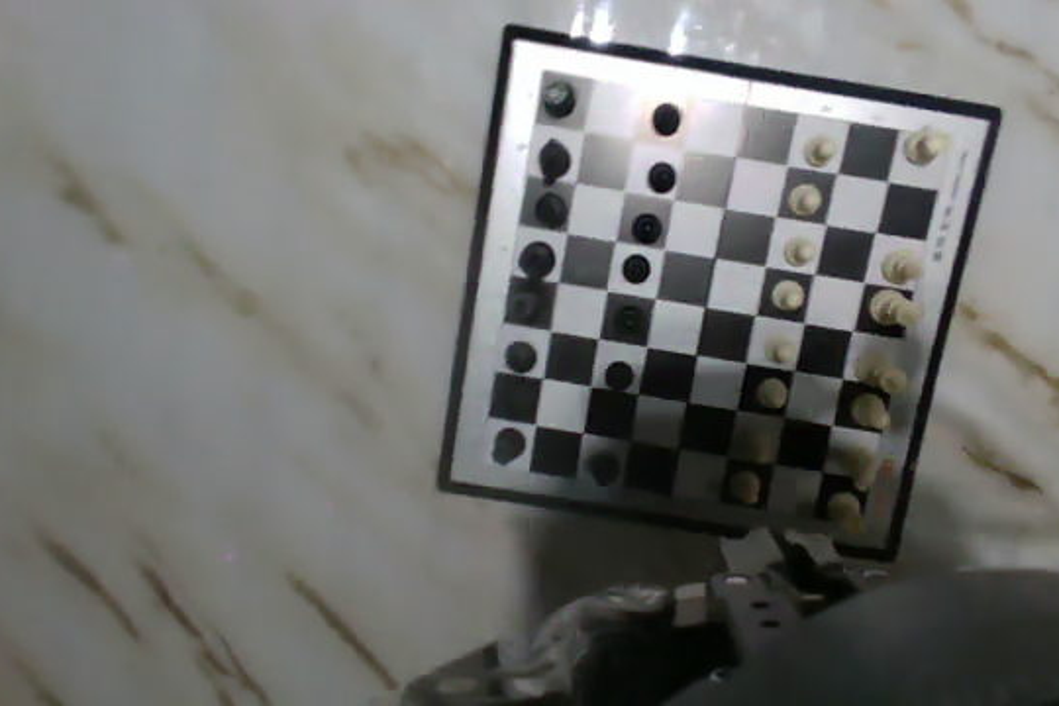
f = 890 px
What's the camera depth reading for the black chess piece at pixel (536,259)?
About 39.6 centimetres from the camera.
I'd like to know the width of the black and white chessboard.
About 21.9 centimetres, judging by the image.
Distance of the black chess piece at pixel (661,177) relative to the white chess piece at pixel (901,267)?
approx 11.5 centimetres
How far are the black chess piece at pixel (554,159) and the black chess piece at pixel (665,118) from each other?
The distance is about 5.2 centimetres.
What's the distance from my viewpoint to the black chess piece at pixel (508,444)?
Looks like 41.0 centimetres.
